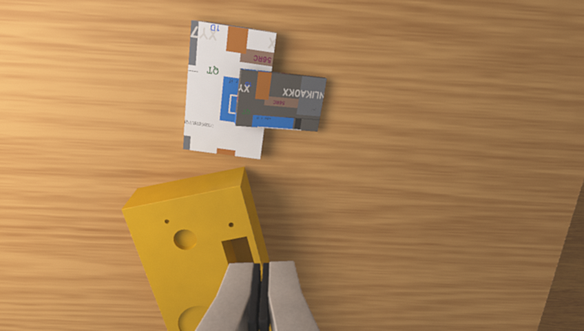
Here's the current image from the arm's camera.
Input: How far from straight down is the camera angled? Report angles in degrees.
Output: 21 degrees
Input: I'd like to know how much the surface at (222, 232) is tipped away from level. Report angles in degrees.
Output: 0 degrees
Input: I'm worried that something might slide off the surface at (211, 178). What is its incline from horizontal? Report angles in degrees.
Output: 90 degrees
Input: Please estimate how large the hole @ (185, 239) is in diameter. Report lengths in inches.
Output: 0.9 in
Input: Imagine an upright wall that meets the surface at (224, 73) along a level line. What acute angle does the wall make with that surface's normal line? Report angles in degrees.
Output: 0 degrees
